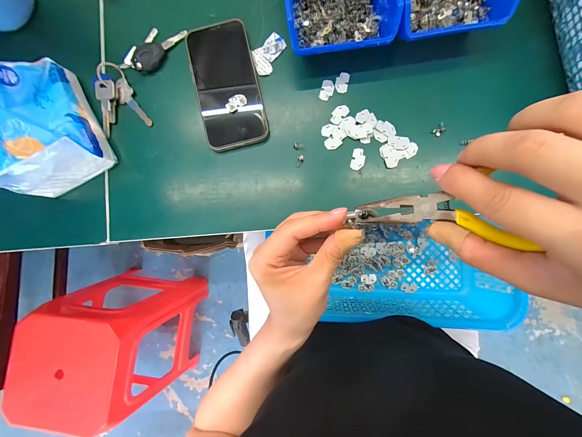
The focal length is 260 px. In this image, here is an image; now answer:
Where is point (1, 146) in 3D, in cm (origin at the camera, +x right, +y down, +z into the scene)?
(-28.9, -7.2, 25.6)

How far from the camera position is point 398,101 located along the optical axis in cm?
32.1

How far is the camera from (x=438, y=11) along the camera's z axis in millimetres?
305

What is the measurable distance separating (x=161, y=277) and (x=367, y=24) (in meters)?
1.064

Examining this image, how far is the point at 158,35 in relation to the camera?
13.57 inches

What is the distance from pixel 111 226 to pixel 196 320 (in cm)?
80.9

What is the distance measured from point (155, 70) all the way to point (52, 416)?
0.794 metres

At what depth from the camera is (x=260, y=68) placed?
332 mm

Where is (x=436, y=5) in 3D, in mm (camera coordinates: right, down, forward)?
(175, -256, 308)

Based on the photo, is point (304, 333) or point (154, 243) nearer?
point (304, 333)

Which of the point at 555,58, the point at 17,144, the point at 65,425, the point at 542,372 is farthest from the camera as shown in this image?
the point at 542,372

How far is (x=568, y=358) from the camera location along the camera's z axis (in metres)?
0.961

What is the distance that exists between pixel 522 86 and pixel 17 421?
3.683 feet

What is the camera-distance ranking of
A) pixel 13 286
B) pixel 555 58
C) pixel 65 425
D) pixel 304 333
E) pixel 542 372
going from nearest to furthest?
pixel 304 333 < pixel 555 58 < pixel 65 425 < pixel 13 286 < pixel 542 372

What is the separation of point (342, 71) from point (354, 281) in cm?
31.8

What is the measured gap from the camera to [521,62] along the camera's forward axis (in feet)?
1.051

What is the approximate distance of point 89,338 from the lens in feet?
1.953

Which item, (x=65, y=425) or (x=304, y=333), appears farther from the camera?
(x=65, y=425)

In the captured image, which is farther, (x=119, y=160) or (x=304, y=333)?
(x=119, y=160)

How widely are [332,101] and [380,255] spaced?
25.8cm

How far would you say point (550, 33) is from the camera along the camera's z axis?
316mm

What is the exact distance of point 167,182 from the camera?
1.078 ft

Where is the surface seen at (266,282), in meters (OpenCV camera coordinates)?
(-0.019, 0.050, 0.201)
